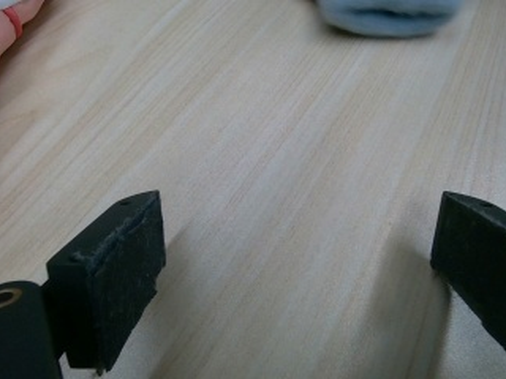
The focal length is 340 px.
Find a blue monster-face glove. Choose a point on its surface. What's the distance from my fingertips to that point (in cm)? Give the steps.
Where the fingertips would meet: pixel (298, 212), depth ≈ 11.4 cm
Blue monster-face glove: pixel (397, 19), depth ≈ 14.3 cm
Forward = object depth - fingertip depth = 14.3 - 11.4 = 2.9 cm
Right of the fingertips ≈ 4.4 cm
Down from the fingertips ≈ -7.9 cm
Distance = √(forward² + right² + down²) = √(2.9² + 4.4² + (-7.9)²) = 9.5 cm
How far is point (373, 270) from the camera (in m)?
0.102
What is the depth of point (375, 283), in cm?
10.0
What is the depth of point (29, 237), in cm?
10.6
